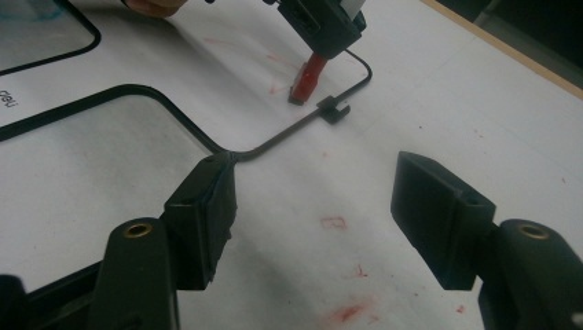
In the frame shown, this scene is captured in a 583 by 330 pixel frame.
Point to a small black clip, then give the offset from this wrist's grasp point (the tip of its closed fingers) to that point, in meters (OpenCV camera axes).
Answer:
[333,109], offset (0.021, -0.047, 0.093)

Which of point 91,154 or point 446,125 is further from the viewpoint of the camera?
point 446,125

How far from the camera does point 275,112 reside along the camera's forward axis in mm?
192

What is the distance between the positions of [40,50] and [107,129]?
0.252 ft

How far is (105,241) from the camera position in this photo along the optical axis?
126 mm

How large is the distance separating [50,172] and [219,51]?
5.11 inches

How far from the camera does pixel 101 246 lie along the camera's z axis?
12.5cm

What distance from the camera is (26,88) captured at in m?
0.16

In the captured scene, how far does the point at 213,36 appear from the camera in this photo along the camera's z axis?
0.731 feet

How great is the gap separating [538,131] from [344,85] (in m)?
0.19

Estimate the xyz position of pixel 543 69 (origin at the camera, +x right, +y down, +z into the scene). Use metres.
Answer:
(0.347, -0.132, 0.406)

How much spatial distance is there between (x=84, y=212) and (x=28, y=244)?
0.071 ft

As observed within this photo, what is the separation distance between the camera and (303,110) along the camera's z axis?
0.652 feet

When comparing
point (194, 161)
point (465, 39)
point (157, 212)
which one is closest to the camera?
point (157, 212)

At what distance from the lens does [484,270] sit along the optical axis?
7.1cm

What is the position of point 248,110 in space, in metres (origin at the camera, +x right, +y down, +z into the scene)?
(-0.026, -0.034, 0.187)

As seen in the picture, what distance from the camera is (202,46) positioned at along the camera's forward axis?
213 mm

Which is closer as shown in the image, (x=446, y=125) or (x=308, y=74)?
(x=308, y=74)
